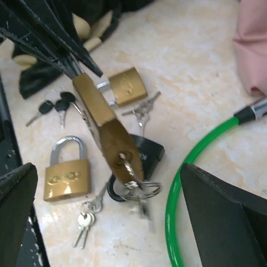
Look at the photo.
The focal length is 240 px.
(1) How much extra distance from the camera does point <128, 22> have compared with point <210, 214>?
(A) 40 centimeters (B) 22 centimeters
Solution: A
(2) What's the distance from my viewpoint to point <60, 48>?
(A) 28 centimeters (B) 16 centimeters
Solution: B
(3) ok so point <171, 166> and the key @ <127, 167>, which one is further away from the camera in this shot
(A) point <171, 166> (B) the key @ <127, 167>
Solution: A
